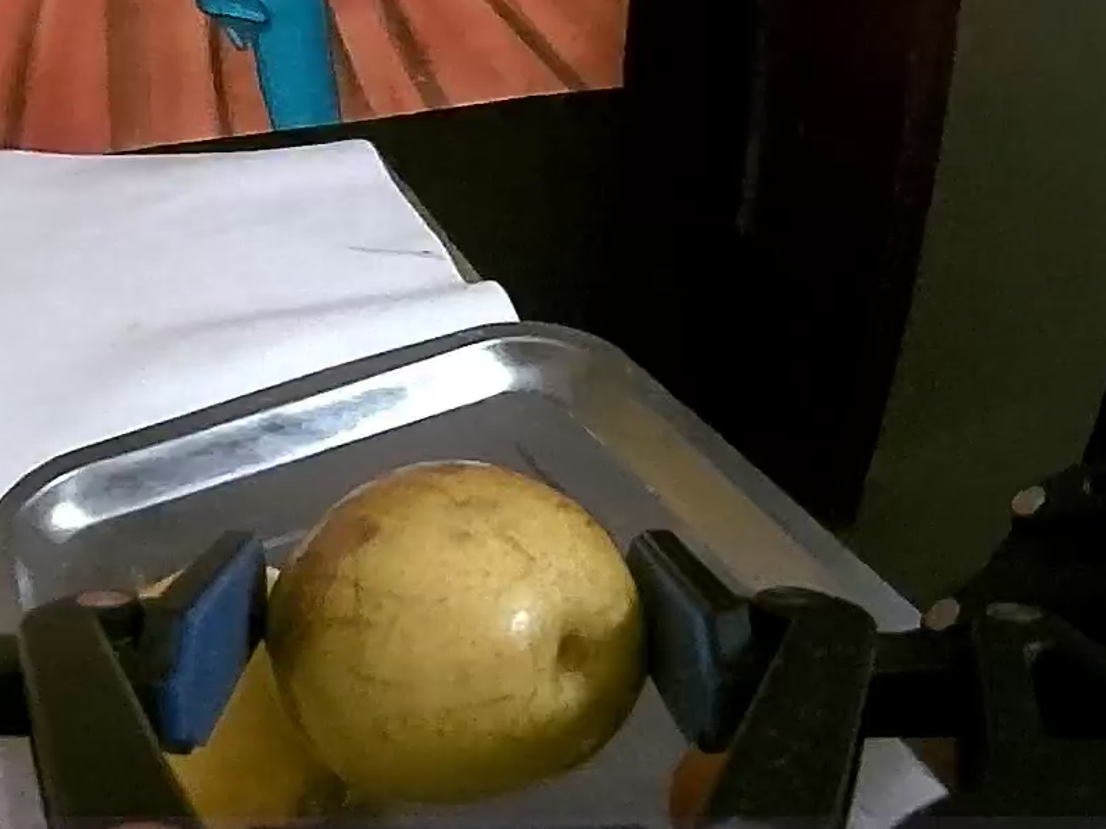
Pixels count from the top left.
Input: Is the width of the yellow fruit at (453, 634) small enough for fingers that open to 3 cm?
[A] Yes [B] No
Output: [B]
Input: To reach the metal tray at (546, 402), which is stationary, would the yellow fruit at (453, 634) move closer to the camera or farther from the camera?
[A] closer [B] farther
Output: [B]
